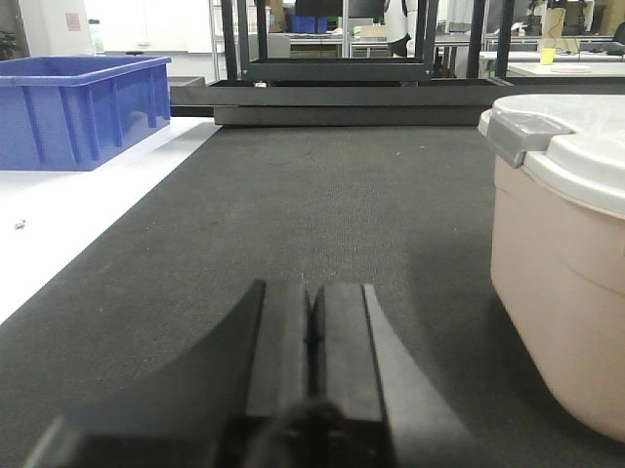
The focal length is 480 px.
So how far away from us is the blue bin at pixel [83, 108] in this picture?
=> Approx. 83.5 centimeters.
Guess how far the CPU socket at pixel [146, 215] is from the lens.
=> Not found.
